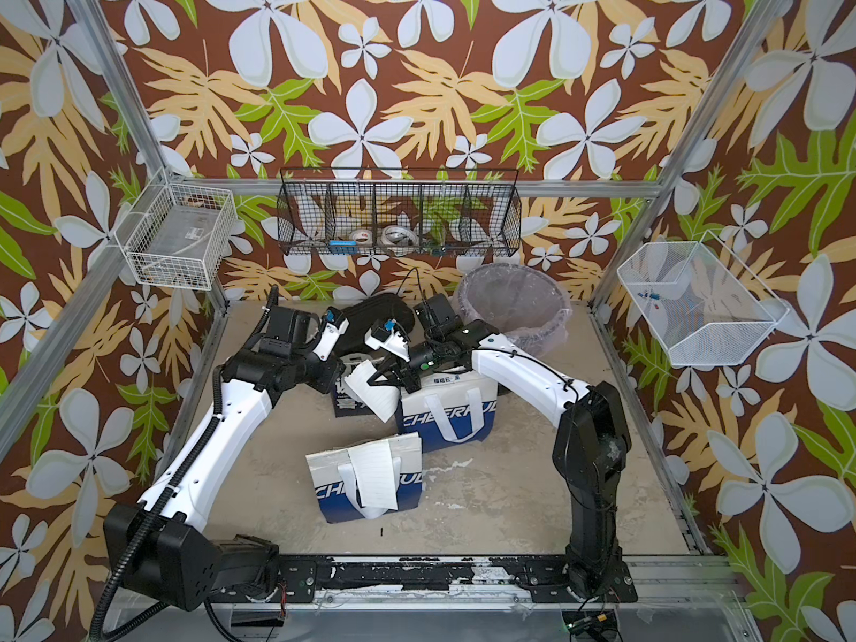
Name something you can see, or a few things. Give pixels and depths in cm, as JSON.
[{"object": "black base rail", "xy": [451, 578], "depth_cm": 76.5}, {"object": "tape roll in basket", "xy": [399, 238], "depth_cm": 99.4}, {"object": "blue item in black basket", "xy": [337, 246], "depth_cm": 91.5}, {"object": "black wire basket", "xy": [358, 212], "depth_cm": 99.5}, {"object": "front white receipt", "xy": [372, 464], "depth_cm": 67.8}]
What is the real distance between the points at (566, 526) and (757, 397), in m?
0.426
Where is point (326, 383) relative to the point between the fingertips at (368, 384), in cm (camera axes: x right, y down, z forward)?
-7.0, -1.2, -10.4
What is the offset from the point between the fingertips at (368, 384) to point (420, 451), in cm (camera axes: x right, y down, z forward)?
9.7, 10.4, -12.1
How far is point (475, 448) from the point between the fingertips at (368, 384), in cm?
31.9
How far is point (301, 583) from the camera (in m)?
0.749
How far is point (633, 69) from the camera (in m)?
0.779
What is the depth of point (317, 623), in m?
0.726
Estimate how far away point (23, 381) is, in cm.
55.9
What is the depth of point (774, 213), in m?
0.680
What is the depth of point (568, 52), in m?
0.754
